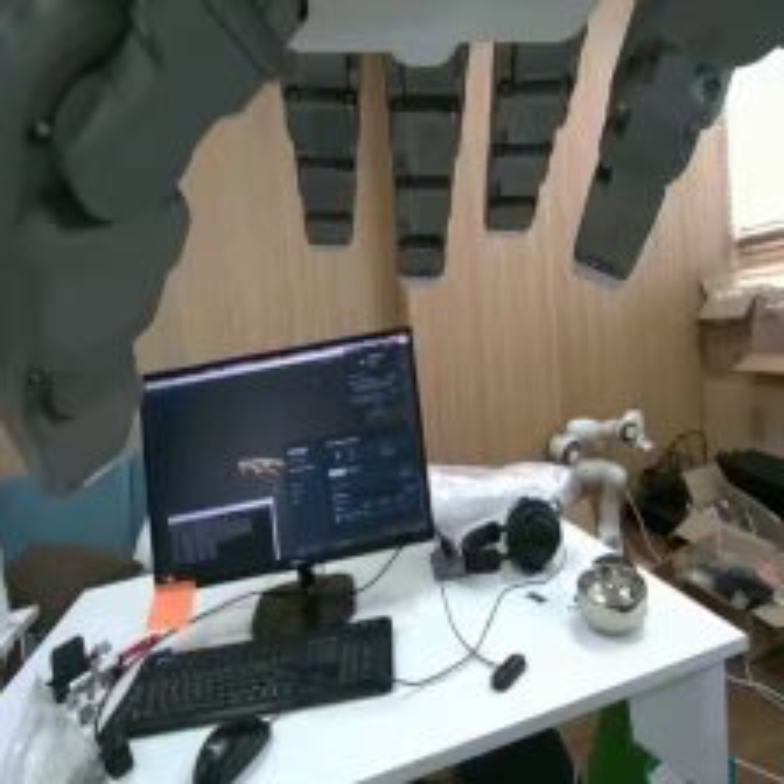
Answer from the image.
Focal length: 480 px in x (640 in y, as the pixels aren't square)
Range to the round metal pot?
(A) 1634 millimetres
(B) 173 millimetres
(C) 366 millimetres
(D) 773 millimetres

(D)

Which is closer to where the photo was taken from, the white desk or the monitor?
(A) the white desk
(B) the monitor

(A)

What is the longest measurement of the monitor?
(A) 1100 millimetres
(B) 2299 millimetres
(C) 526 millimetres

(C)

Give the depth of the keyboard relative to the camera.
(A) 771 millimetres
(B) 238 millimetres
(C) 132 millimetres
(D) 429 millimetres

(A)

